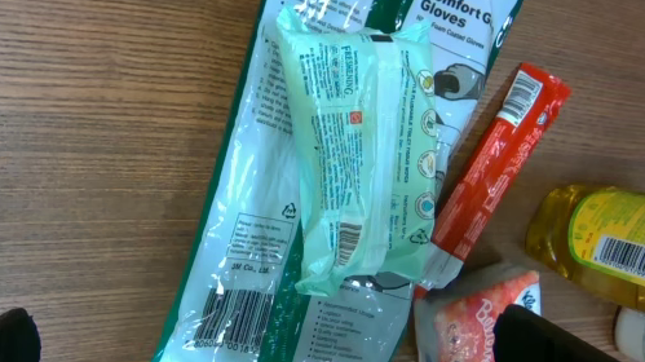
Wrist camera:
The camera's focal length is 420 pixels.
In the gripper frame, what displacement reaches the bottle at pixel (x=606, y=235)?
right by 7.2 inches / down by 2.2 inches / forward by 4.9 inches

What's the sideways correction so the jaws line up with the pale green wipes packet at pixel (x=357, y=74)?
right by 1.4 inches

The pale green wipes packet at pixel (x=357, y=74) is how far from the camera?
7.0 inches

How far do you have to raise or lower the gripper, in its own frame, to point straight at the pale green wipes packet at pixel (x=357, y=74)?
up by 1.4 inches

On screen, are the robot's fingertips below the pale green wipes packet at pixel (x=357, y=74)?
yes

